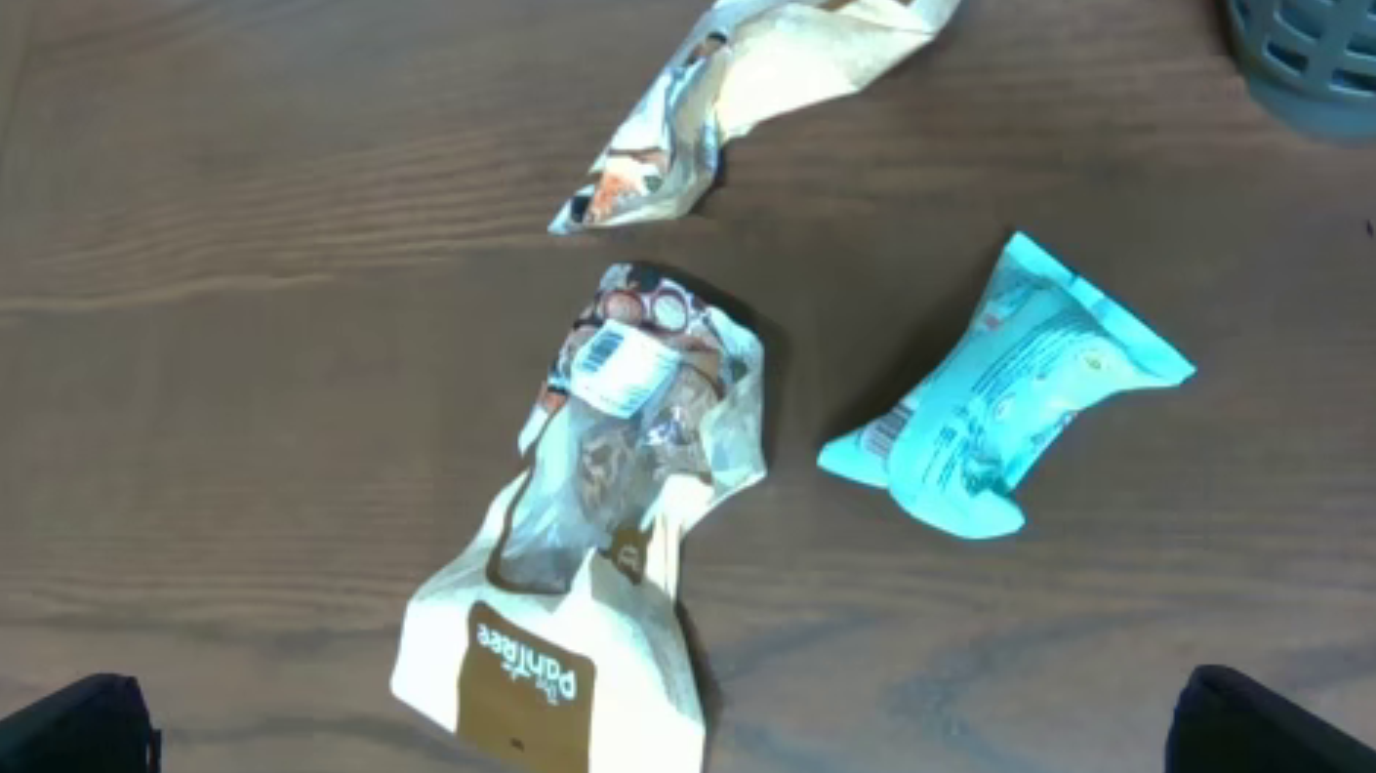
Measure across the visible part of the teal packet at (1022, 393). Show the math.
Physical size: about 11.5 cm
Endpoints: (914, 515), (1107, 298)
Size in pixels = sqrt((1107 - 914)^2 + (515 - 298)^2) = 290 px
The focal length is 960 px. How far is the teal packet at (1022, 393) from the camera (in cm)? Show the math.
Depth = focal length * physical size / size in pixels = 960 * 11.5 / 290 = 38.1 cm
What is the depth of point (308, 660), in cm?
46.2
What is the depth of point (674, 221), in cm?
46.7
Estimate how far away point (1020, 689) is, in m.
0.36
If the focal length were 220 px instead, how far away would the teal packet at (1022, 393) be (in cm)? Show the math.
Depth = focal length * physical size / size in pixels = 220 * 11.5 / 290 = 8.7 cm
